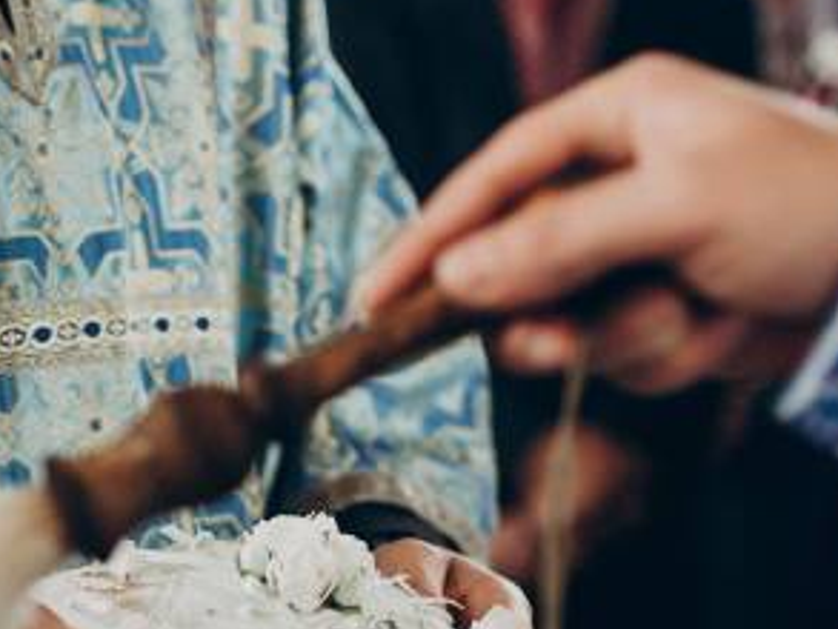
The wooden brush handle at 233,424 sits 0.97m from the camera.
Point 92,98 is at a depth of 1.44m.
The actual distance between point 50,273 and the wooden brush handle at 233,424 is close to 0.45m.
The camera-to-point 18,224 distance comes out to 1.41m.
